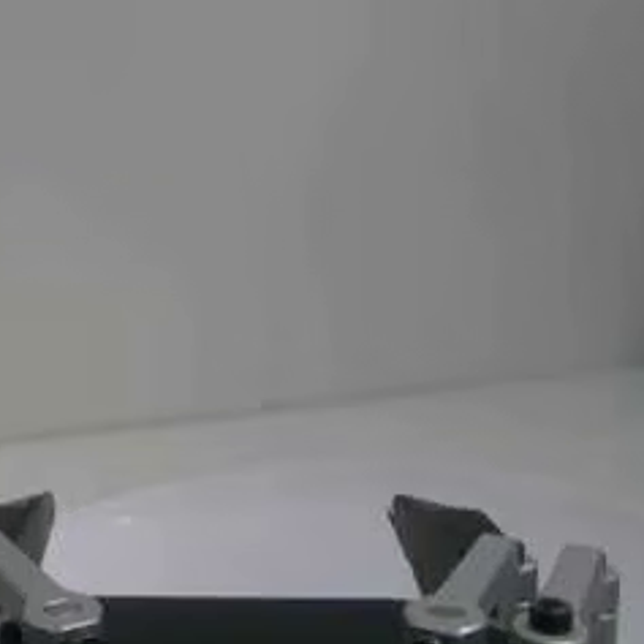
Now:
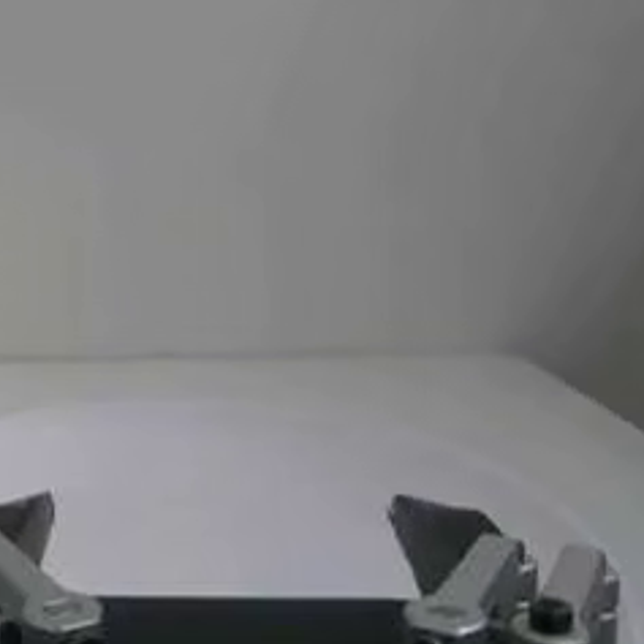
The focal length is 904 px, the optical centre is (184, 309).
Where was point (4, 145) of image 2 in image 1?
[76, 213]
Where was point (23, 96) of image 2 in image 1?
[90, 160]
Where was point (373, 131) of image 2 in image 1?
[463, 148]
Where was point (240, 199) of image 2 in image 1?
[328, 238]
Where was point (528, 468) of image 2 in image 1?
out of view
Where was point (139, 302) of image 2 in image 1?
[234, 358]
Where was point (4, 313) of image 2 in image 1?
[95, 385]
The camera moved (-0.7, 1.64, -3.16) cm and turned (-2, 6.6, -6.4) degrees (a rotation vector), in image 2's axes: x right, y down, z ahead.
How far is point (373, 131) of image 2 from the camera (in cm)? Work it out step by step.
Same point in image 1: (463, 148)
Lens distortion: small
Without the rotation = (463, 148) rotated by (2, -6.6, 6.4) degrees = (371, 146)
Parallax in y = 146 - 131 = 15 px
Pixels from centre = 146 - 309 = -163 px
Depth = (focal length * move down - pixels from centre * move ahead) / parallax = (904 * 1.64 - (-163) * (-3.16)) / 15 = (1482.56 - 515.08) / 15 = 967.48 / 15 = 64.5 cm
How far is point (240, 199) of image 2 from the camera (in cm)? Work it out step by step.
Same point in image 1: (328, 238)
Lens distortion: small
Without the rotation = (328, 238) rotated by (2, -6.6, 6.4) degrees = (232, 218)
Parallax in y = 218 - 199 = 19 px
Pixels from centre = 218 - 309 = -91 px
Depth = (focal length * move down - pixels from centre * move ahead) / parallax = (904 * 1.64 - (-91) * (-3.16)) / 19 = (1482.56 - 287.56) / 19 = 1195 / 19 = 62.9 cm
